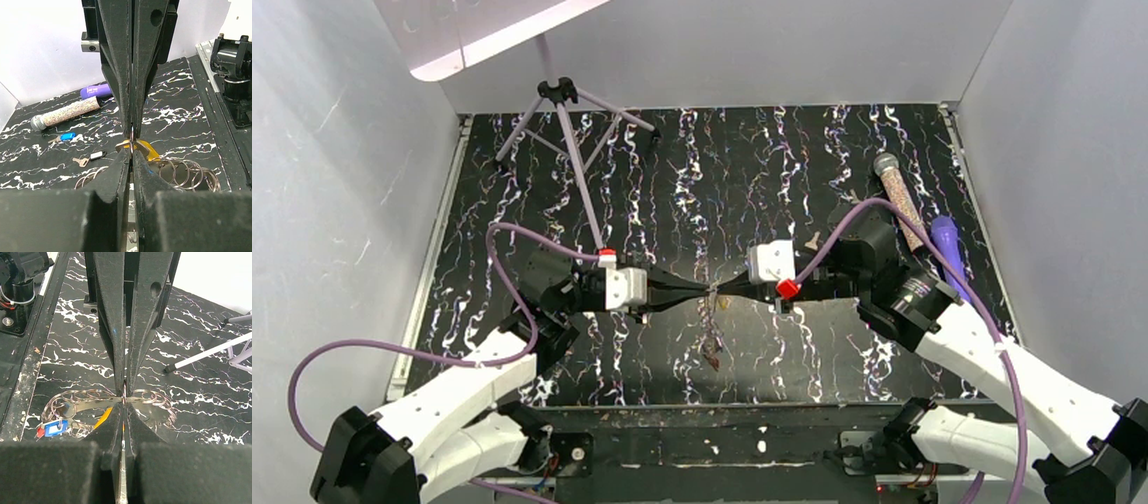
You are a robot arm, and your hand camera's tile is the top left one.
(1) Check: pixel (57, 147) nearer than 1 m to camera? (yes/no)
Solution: Yes
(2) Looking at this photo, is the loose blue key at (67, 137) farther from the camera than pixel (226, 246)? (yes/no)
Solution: Yes
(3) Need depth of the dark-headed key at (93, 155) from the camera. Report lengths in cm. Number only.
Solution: 52.3
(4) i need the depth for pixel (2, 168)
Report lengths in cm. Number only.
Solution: 63.1
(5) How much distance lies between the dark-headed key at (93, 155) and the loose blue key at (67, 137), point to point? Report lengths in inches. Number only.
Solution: 5.3
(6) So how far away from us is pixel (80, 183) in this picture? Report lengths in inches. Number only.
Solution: 19.0
